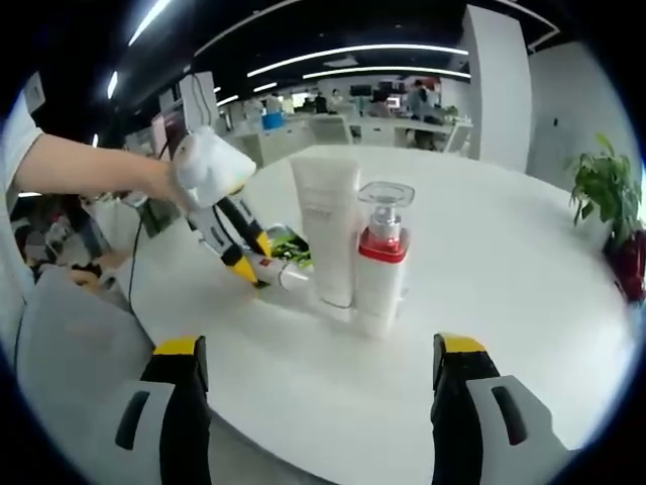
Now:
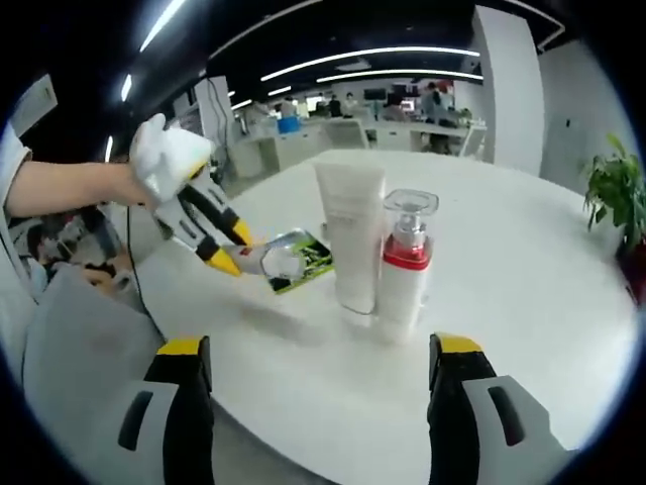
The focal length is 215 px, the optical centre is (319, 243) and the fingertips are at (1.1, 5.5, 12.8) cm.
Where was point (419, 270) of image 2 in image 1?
[395, 262]
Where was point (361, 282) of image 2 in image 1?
[339, 275]
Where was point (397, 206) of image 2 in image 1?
[371, 198]
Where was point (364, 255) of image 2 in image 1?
[341, 248]
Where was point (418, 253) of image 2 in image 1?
[394, 245]
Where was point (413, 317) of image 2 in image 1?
[391, 311]
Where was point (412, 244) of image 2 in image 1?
[387, 236]
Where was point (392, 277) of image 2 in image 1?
[368, 270]
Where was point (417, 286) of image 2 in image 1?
[394, 279]
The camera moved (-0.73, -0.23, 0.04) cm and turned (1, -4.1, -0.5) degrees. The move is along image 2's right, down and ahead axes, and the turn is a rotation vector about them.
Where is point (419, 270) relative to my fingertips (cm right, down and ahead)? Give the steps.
Match in image 1: (395, 262)
Lens distortion: small
Without the rotation = (395, 262) rotated by (-1, 4.1, 0.5) degrees = (413, 267)
Shift in x = 413 − 419 = -6 px, too small to triangulate
Depth by eye ≈ 14.8 cm
Right of the camera ≈ 7.5 cm
Down from the camera ≈ 2.0 cm
From the fingertips = (right, down, depth) − fingertips = (7.5, 2.0, 14.8) − (1.1, 5.5, 12.8) = (6.4, -3.5, 2.0) cm
Between the fingers? no
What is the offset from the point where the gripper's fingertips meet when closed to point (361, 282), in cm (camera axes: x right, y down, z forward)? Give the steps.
Match in image 1: (339, 275)
Lens distortion: small
Without the rotation = (339, 275) rotated by (-1, 4.1, 0.5) degrees = (354, 279)
Shift in x = 354 − 361 = -7 px, too small to triangulate
Depth by eye ≈ 20.0 cm
Right of the camera = (x − centre x) × depth / focal length = (361 − 319) × 20.0 / 215 = 3.9 cm
Down from the camera = (y − centre y) × depth / focal length = (282 − 243) × 20.0 / 215 = 3.6 cm
From the fingertips = (right, down, depth) − fingertips = (3.9, 3.6, 20.0) − (1.1, 5.5, 12.8) = (2.8, -1.9, 7.2) cm
Between the fingers? no
